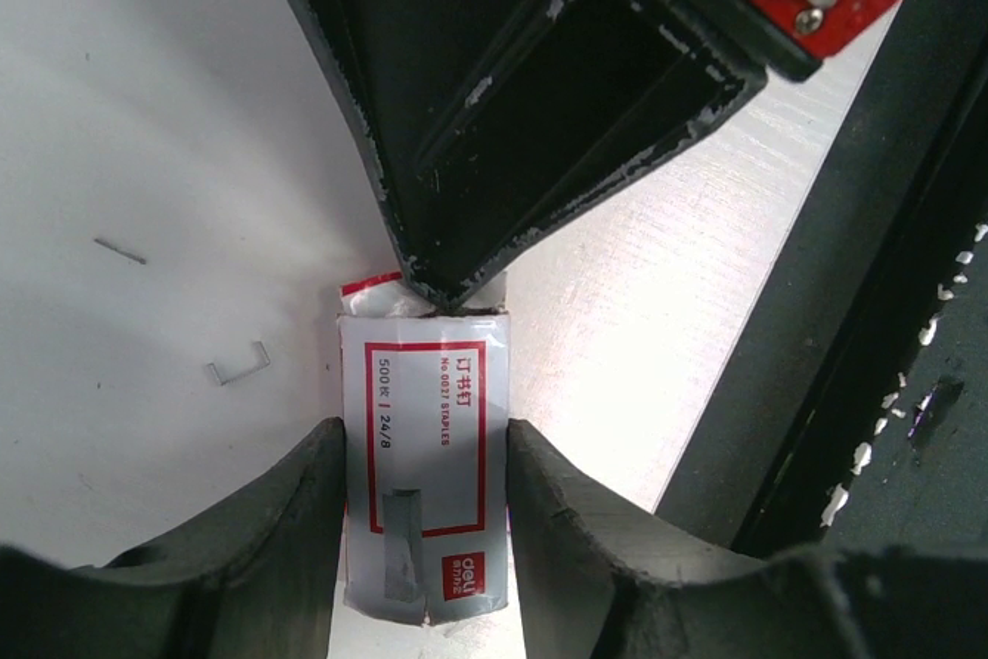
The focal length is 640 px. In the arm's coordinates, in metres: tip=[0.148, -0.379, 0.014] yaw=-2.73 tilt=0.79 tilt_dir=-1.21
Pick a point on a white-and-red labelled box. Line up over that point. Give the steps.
White-and-red labelled box: at (423, 362)
Going straight down, the gripper lands at: (425, 433)
Offset right in the picture ≈ -0.001 m
Offset up in the picture ≈ 0.018 m
Picture right, in the arm's axes = (cos(yaw), sin(yaw)) = (cos(-2.73), sin(-2.73)) = (-0.916, -0.400)
Picture up, in the arm's axes = (-sin(yaw), cos(yaw)) = (0.400, -0.916)
Move = offset right · picture right + offset up · picture up = -0.001 · (-0.916, -0.400) + 0.018 · (0.400, -0.916) = (0.008, -0.016) m
Goal = tip + move = (0.148, -0.379) + (0.008, -0.016) = (0.156, -0.395) m
Length of the move = √(0.008² + (-0.016)²) = 0.018 m
Lined up already (within 0.02 m)? 0.018 < 0.02, so yes
